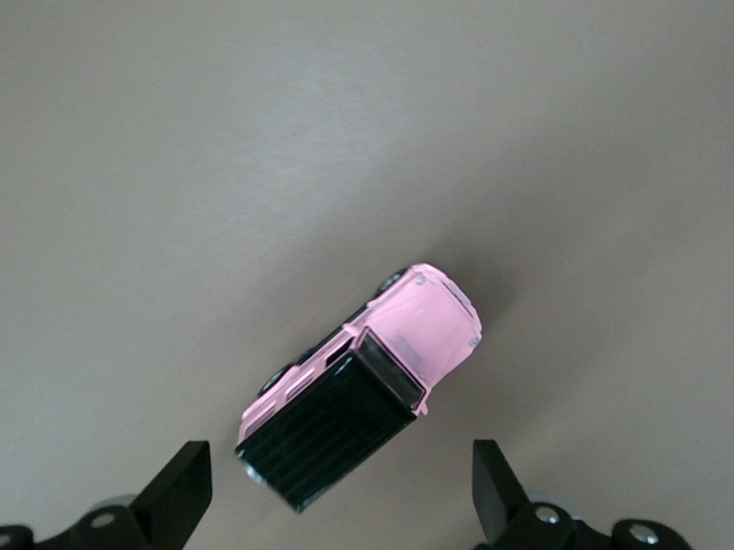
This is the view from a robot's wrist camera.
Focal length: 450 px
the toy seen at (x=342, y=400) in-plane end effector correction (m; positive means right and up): [-0.002, +0.009]
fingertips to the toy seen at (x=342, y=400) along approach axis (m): 0.024
